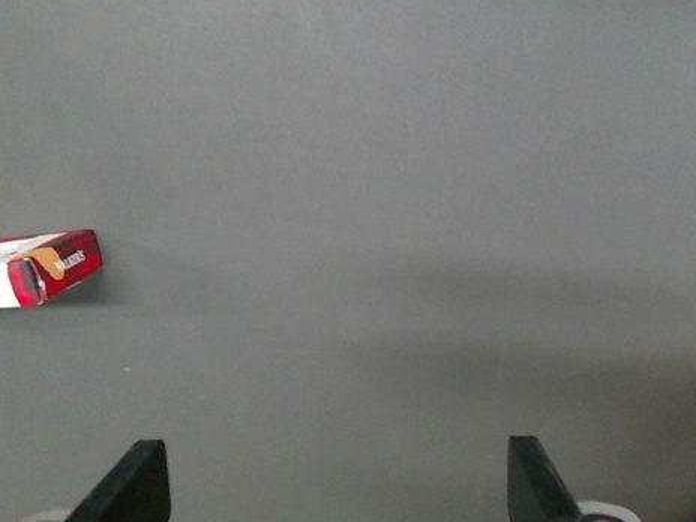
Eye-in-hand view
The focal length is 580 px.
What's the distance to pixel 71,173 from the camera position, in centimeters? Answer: 57.2
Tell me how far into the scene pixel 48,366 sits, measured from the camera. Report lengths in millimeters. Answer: 631
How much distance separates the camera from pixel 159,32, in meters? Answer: 0.528
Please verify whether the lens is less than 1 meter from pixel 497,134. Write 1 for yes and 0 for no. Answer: 1
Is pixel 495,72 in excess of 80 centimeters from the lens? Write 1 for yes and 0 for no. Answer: 0
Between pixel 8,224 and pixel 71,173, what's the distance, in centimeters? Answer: 8.8
